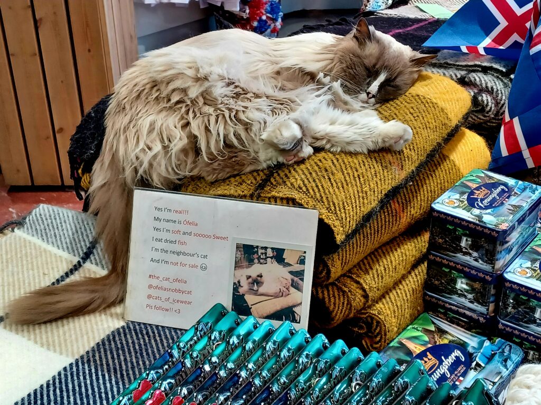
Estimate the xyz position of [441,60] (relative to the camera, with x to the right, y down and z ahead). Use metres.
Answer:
(0.59, -0.49, 1.68)

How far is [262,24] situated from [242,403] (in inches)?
105

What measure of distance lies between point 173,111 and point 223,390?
66cm

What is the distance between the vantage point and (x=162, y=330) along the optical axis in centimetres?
111

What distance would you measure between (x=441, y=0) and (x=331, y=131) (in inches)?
69.2

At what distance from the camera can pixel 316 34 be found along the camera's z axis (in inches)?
58.7

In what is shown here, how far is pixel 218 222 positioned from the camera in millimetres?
1077

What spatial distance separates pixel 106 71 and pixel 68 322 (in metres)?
1.38

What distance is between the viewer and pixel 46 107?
7.35ft

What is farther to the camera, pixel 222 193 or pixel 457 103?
pixel 457 103

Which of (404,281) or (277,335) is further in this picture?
(404,281)

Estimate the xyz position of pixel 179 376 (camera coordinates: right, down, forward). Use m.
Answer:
(-0.16, 0.31, 0.85)

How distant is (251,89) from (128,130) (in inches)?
12.5

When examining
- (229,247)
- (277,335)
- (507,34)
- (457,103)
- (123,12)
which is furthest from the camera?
(123,12)

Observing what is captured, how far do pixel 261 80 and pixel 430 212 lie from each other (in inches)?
21.3

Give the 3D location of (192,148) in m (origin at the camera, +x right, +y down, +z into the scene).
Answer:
(-0.19, -0.13, 1.16)

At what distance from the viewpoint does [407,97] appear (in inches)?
52.2

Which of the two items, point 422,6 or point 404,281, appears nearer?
point 404,281

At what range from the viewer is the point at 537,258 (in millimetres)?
1086

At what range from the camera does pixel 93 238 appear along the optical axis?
1.42m

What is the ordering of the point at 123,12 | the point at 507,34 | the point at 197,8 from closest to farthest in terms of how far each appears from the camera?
the point at 507,34, the point at 123,12, the point at 197,8

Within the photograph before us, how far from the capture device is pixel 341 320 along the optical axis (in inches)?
43.8

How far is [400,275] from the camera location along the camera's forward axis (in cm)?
122
